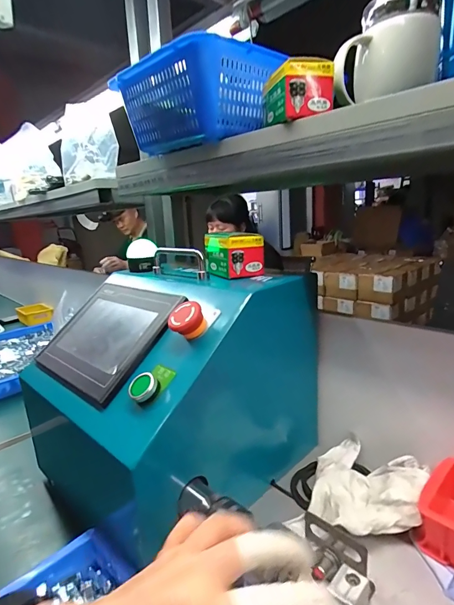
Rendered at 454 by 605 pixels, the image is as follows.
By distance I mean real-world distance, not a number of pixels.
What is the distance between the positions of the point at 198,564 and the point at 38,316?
1360 mm

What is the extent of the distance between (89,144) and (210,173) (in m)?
0.539

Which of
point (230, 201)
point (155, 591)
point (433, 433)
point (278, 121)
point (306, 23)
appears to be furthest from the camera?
point (230, 201)

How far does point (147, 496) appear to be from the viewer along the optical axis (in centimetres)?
43.1

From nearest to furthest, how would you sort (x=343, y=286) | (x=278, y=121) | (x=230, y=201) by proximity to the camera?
(x=278, y=121), (x=230, y=201), (x=343, y=286)

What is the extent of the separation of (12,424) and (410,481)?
2.263ft

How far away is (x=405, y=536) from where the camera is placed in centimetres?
37.5

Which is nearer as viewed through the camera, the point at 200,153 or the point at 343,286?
the point at 200,153

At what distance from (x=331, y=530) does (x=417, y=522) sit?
0.098 meters

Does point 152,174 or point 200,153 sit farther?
point 152,174

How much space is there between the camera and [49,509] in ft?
1.567

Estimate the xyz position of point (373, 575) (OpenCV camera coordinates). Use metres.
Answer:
(0.138, 0.257, 0.339)

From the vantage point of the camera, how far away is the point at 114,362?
0.401 meters

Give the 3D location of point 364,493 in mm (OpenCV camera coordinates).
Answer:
(153, 213, 401)

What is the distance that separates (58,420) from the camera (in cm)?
68.2

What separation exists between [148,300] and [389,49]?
1.260ft

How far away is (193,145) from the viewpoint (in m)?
0.466

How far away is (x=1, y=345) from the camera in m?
1.089

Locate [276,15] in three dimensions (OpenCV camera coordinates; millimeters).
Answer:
(118, -679, 857)

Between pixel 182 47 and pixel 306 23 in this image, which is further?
pixel 306 23

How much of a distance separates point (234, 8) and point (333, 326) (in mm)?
782

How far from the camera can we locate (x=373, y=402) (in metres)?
0.468

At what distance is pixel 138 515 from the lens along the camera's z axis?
41.3 cm
